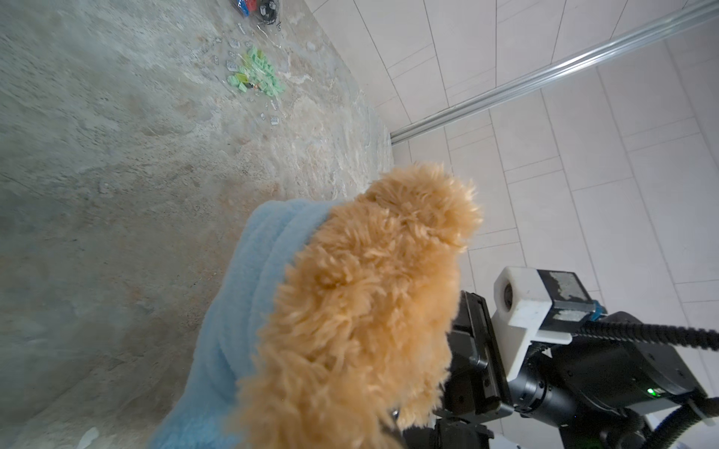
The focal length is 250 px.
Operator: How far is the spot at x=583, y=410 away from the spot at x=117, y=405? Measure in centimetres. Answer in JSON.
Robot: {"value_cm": 35.9}
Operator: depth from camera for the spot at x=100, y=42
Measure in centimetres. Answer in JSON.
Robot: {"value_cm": 17.7}
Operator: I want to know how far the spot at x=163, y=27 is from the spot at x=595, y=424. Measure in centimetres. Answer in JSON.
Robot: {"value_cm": 49.9}
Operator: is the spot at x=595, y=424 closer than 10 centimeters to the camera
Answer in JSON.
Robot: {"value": false}
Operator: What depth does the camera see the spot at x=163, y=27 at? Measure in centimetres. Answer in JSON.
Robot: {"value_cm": 21.9}
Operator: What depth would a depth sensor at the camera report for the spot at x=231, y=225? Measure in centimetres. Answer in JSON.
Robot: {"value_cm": 24.2}
